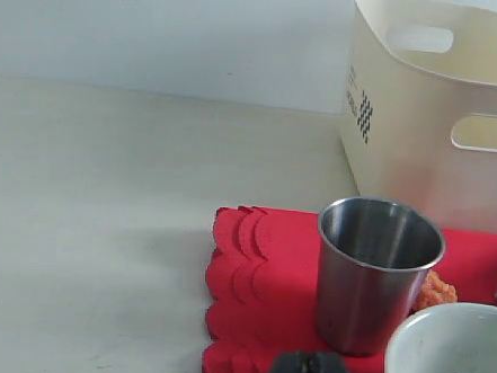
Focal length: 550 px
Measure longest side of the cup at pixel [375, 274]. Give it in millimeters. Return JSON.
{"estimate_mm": 95}
